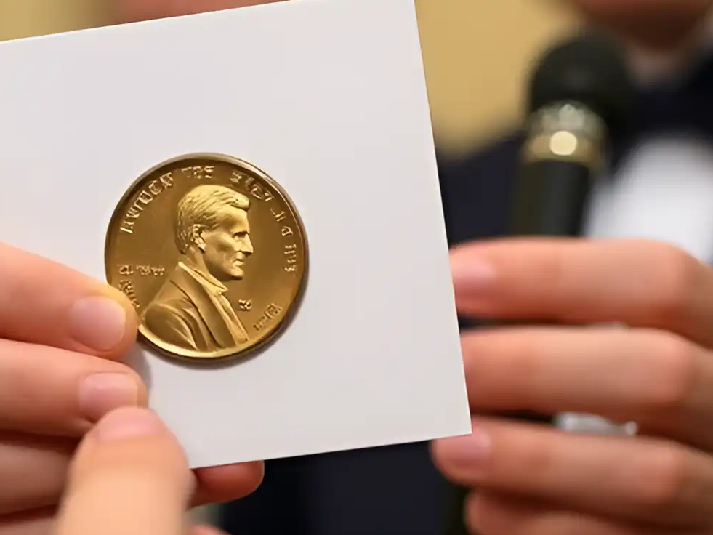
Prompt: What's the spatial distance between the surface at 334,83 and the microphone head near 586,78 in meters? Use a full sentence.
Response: From the surface at 334,83 to the microphone head near 586,78 it is 0.167 metres.

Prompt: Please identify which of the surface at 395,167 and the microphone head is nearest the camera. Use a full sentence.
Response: Between the surface at 395,167 and the microphone head, the one closer to the camera is the surface at 395,167.

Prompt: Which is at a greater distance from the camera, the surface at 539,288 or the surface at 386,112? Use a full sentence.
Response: In terms of distance to the camera, between the surface at 539,288 and the surface at 386,112 the larger belongs to the surface at 539,288.

